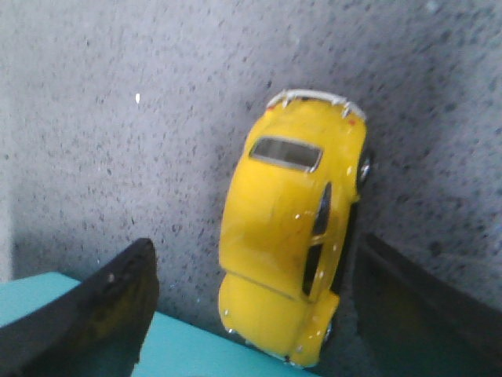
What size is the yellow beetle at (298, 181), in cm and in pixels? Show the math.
Real size ≈ 10.5 cm
Opposite edges: (260, 348), (319, 92)
Apparent size = √((319 - 260)² + (348 - 92)²) = 263 px
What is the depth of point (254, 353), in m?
0.18
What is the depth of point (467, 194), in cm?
13.7
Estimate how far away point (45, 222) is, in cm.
26.4
